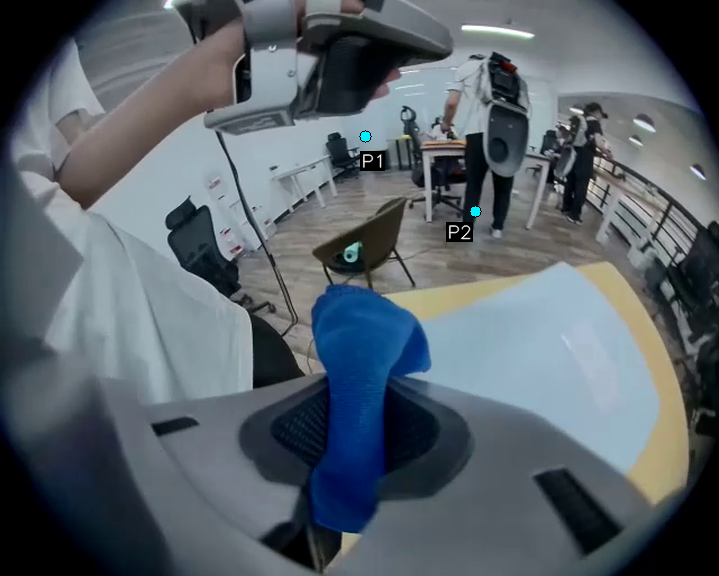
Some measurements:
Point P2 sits 4 feet from the camera.
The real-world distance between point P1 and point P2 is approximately 14 feet.
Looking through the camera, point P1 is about 12 feet away.
